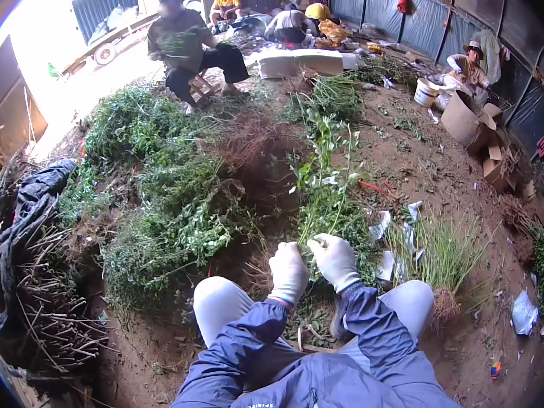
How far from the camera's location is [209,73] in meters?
2.073

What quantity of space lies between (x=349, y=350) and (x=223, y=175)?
853 mm

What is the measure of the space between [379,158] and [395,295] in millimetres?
1093

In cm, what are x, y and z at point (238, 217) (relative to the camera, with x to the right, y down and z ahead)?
(-14.5, 5.6, 88.5)

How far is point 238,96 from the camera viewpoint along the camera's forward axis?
1.639 metres

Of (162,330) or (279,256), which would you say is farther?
(162,330)

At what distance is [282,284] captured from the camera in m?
0.457

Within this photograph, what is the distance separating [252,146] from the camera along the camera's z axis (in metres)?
0.954

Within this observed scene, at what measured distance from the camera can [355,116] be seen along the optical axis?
1506 mm

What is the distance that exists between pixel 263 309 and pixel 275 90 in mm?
1846

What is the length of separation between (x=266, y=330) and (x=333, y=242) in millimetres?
239

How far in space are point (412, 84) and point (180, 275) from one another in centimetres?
303.0

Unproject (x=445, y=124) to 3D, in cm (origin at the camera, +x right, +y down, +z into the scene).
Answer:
(200.1, -94.0, 166.1)

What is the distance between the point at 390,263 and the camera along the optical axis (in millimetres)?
908

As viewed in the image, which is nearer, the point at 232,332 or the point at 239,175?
the point at 232,332

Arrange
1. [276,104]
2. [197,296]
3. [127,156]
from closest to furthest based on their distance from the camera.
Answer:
[197,296] < [127,156] < [276,104]

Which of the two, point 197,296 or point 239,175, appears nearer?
point 197,296

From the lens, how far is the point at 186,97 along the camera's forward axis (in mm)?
1375

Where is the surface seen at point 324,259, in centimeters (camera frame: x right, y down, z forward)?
(11.0, 11.8, 42.1)

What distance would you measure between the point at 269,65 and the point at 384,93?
1.301 metres

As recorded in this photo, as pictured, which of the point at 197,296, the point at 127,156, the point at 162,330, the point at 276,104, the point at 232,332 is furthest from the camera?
the point at 276,104

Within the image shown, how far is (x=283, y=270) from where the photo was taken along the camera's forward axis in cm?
46.9

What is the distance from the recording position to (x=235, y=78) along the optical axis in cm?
156.5
